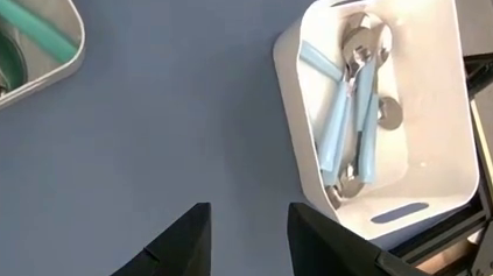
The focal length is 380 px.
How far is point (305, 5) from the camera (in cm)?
36.3
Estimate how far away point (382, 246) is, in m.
0.404
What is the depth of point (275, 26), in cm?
35.9
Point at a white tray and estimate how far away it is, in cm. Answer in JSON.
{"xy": [435, 56], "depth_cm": 33.5}
